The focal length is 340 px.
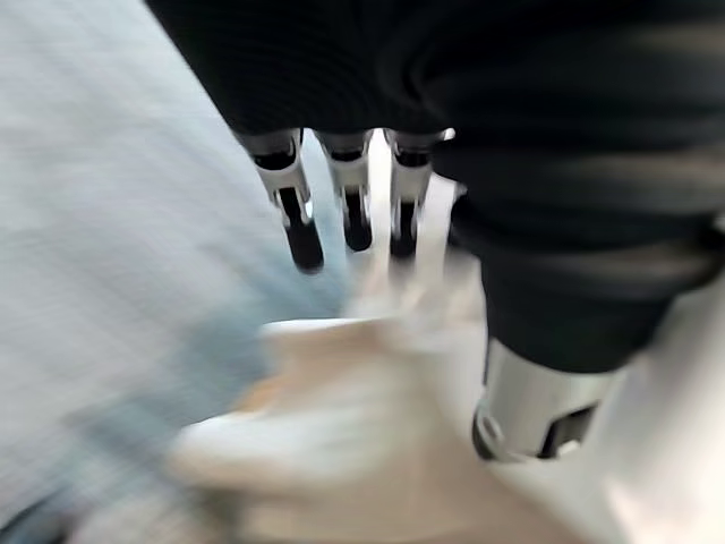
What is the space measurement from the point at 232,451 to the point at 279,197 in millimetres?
131

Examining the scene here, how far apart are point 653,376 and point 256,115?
10.7 cm

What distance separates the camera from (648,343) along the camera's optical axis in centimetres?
6.8

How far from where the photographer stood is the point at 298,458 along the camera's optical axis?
0.171 meters

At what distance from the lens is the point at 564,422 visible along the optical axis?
0.074 m

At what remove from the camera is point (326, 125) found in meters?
0.084

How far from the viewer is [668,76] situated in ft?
0.139

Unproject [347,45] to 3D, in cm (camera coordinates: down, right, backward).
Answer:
(-4.4, -0.5, -6.4)

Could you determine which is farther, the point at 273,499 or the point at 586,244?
the point at 273,499

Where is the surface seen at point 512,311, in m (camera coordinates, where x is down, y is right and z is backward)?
(0.006, 0.028, -0.069)

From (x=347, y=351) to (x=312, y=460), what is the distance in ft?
0.184

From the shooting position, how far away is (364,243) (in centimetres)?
20.1

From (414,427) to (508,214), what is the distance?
0.136m

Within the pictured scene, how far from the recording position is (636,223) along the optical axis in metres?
0.053

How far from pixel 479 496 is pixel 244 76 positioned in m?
0.174

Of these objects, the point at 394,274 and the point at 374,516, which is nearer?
the point at 374,516

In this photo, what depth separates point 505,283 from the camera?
6.6cm

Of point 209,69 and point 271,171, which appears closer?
point 209,69

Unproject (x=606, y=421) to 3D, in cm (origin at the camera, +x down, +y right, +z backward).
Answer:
(3.4, 5.8, -8.5)

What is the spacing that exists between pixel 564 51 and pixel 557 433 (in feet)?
0.236

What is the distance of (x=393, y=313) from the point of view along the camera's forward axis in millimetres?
193

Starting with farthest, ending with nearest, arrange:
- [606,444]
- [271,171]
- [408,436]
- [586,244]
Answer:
[408,436] > [271,171] > [606,444] > [586,244]

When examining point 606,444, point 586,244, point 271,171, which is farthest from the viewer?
point 271,171
